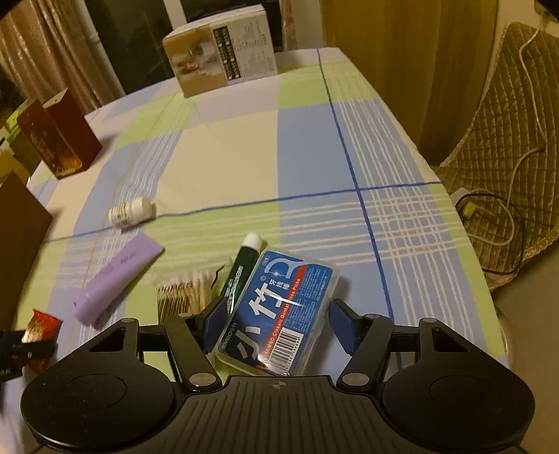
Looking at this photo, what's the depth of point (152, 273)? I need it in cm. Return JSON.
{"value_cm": 22.3}

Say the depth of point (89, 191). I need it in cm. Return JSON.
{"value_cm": 32.2}

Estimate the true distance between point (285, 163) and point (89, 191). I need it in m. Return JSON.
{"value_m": 0.304}

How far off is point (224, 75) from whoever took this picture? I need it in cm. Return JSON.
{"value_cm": 39.8}

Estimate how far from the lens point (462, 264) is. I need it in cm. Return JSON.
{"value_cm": 17.1}

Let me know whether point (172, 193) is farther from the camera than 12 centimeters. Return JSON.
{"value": true}

